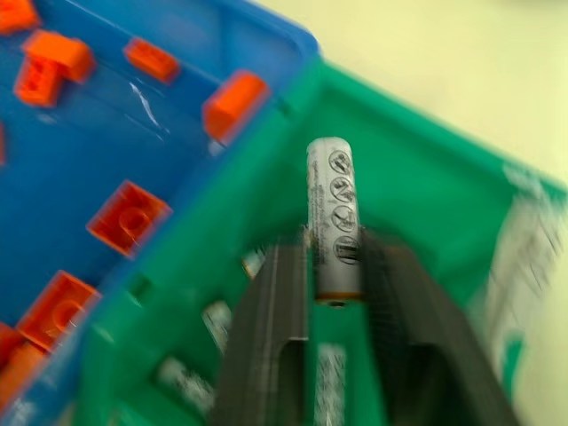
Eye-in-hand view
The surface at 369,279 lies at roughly 8.3 centimeters from the camera.
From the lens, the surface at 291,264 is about 7.5 centimeters away.
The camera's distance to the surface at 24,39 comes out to 23.2 centimeters.
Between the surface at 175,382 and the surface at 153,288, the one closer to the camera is the surface at 153,288.
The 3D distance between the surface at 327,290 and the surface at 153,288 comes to 6.0 centimeters.
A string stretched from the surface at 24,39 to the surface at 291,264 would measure 26.7 centimeters.
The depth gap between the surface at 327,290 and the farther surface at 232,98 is 9.9 centimeters.
